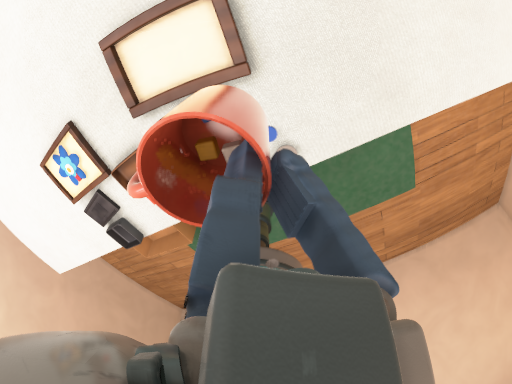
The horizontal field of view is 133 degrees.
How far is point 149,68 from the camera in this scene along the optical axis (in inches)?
11.47

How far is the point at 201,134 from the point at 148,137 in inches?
2.87

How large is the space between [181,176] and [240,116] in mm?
74

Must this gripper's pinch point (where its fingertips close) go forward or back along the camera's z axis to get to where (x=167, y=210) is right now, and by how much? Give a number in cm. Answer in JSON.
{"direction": "back", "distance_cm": 1.8}

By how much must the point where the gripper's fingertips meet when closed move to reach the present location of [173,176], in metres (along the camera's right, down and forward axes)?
(-0.059, 0.013, -0.001)

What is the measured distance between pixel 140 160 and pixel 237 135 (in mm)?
82

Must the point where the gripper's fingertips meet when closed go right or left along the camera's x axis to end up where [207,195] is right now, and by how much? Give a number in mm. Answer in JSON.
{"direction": "left", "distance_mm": 36}

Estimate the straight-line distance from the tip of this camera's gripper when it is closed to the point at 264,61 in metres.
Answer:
0.231

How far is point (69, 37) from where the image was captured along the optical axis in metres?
0.233

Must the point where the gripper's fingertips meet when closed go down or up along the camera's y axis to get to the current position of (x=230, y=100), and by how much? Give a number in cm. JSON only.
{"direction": "up", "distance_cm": 2.7}

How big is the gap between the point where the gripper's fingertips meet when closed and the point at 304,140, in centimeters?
26.0

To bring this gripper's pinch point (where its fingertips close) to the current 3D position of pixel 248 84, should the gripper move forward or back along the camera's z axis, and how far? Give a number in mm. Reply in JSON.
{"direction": "forward", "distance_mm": 174}

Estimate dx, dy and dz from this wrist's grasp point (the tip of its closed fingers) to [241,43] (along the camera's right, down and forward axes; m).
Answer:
(-0.021, -0.187, 0.115)

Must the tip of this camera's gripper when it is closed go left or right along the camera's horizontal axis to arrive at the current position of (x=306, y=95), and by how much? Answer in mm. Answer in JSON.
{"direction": "right", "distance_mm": 82}

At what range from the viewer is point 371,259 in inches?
3.21

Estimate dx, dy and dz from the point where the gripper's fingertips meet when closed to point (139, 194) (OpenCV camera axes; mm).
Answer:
(-78, 25, -16)

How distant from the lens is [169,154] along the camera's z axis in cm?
14.8

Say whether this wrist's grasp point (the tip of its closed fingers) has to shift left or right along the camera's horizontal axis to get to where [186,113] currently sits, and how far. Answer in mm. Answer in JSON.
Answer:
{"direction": "left", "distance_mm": 32}

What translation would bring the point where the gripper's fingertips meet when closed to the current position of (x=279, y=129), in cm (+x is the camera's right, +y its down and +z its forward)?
(4.0, -8.5, 22.4)

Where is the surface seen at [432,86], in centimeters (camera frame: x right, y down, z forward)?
(33.4, -20.0, 29.0)
